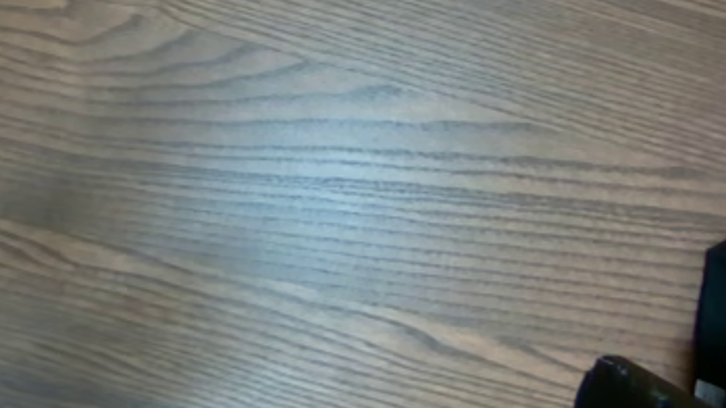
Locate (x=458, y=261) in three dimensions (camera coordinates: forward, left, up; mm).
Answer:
(385, -50, -30)

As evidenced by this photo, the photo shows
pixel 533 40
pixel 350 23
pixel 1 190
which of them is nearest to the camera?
pixel 1 190

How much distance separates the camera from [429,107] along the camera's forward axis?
0.383 m

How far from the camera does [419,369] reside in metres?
0.378

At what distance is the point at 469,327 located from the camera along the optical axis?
1.264 ft

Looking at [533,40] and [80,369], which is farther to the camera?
[533,40]

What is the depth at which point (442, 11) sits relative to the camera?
1.266 feet

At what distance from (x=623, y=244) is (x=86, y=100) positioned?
12.13 inches

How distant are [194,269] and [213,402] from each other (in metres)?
0.068

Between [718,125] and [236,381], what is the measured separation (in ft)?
1.040

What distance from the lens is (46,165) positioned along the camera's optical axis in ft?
1.072

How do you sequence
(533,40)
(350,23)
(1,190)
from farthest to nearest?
(533,40) → (350,23) → (1,190)

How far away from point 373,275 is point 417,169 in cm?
6.3

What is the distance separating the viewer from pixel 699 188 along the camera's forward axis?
1.395 feet

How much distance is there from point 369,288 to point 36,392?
0.178 m

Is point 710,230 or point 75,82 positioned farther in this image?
point 710,230

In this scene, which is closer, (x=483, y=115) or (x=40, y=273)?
(x=40, y=273)

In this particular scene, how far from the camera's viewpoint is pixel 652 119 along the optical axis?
41.9 cm

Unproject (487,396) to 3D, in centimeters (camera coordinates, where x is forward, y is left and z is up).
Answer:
(38.7, -6.5, -10.2)

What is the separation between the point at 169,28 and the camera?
1.131ft

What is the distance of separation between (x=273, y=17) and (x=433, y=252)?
0.155m

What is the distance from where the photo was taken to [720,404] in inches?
16.08

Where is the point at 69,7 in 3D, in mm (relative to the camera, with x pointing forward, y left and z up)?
(331, 154, 103)
